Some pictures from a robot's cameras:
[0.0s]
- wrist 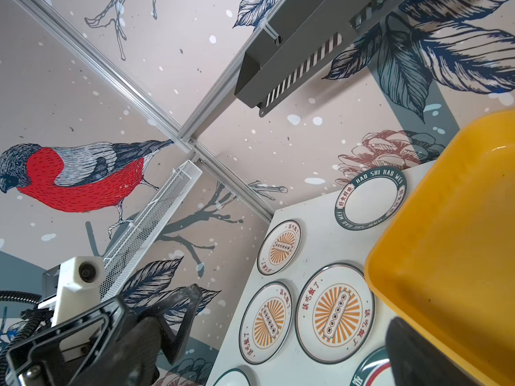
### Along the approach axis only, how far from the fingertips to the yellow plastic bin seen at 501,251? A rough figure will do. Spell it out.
seven inches

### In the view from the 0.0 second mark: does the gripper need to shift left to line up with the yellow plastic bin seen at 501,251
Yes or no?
no

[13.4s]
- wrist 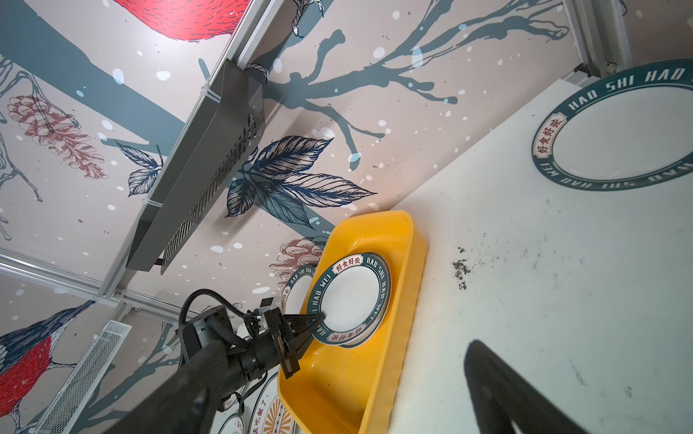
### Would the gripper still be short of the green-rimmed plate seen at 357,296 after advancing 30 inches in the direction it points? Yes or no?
no

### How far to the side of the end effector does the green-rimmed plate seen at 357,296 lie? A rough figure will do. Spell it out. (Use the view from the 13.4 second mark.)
right: one inch

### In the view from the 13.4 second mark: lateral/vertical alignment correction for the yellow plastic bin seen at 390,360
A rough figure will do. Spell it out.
right: three inches / down: nine inches

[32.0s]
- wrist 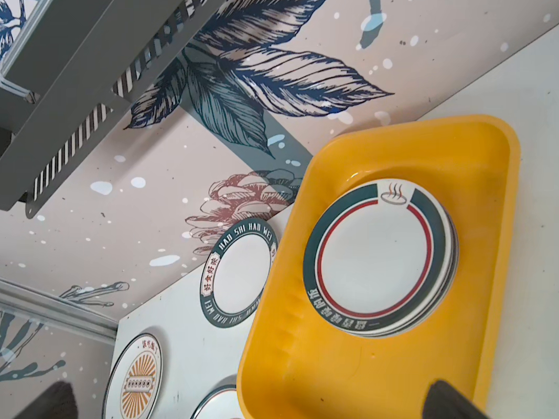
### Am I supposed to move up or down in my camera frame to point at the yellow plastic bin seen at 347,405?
down

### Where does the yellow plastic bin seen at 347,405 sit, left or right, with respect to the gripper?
right

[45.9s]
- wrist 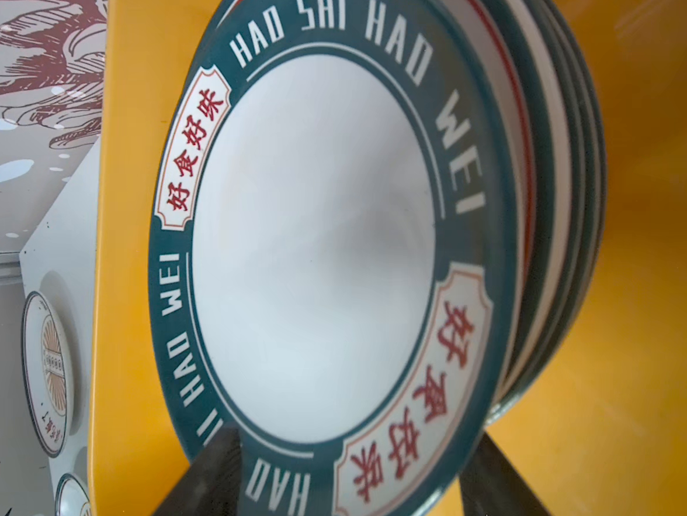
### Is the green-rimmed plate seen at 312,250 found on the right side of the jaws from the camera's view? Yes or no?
no

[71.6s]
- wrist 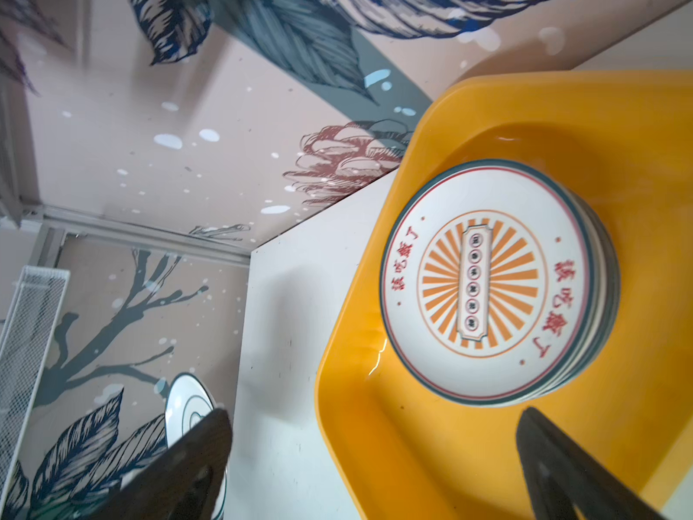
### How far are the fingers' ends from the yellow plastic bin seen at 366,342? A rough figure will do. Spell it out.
ten inches

